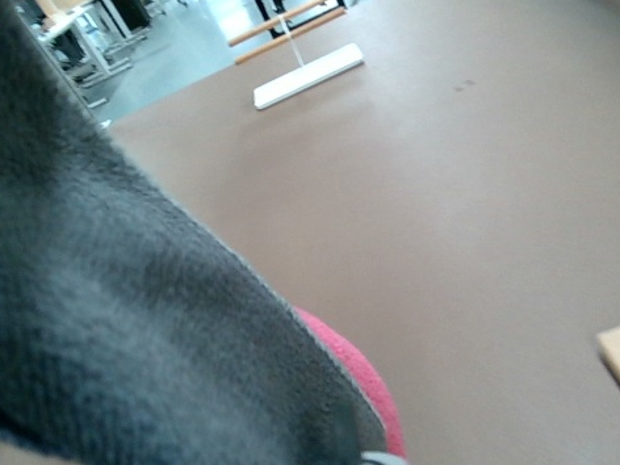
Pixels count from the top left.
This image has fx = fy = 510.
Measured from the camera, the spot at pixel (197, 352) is 4.9 inches away.
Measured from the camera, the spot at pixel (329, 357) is 5.9 inches away.
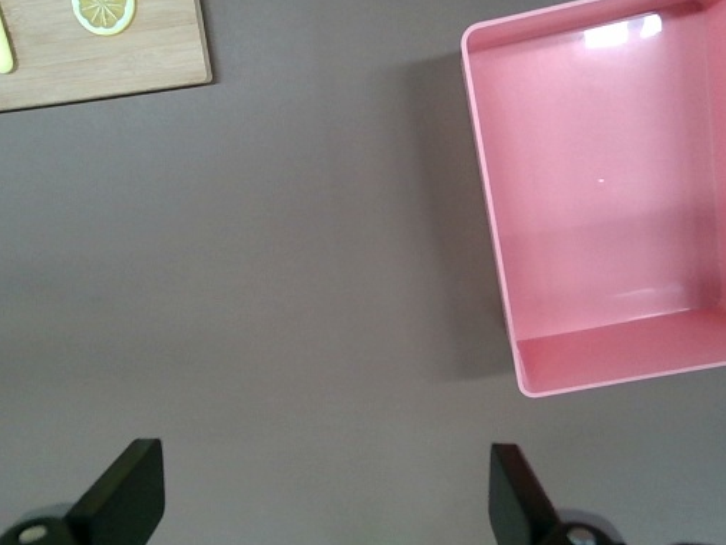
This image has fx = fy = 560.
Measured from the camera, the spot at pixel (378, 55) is 20.3 inches away.
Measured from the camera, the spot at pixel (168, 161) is 21.9 inches away.
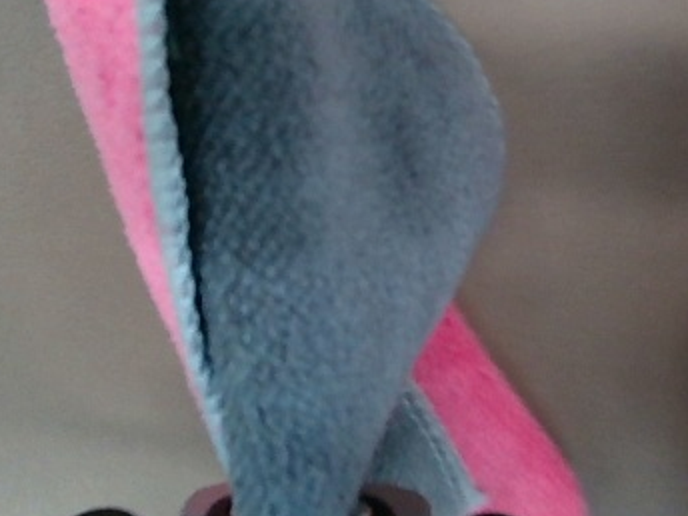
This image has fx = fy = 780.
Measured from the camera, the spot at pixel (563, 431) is 7.4 inches away.
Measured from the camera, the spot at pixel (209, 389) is 4.2 inches away.
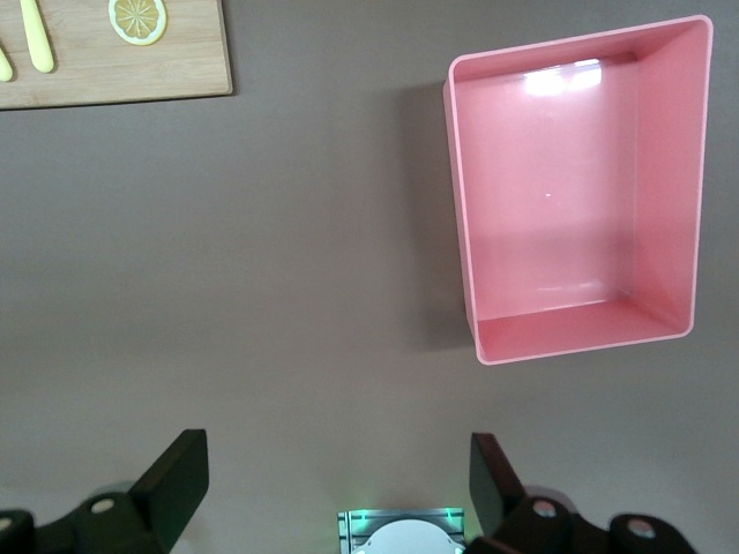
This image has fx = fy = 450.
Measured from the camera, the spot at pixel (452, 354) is 23.8 inches away.
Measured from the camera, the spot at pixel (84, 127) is 20.3 inches away.
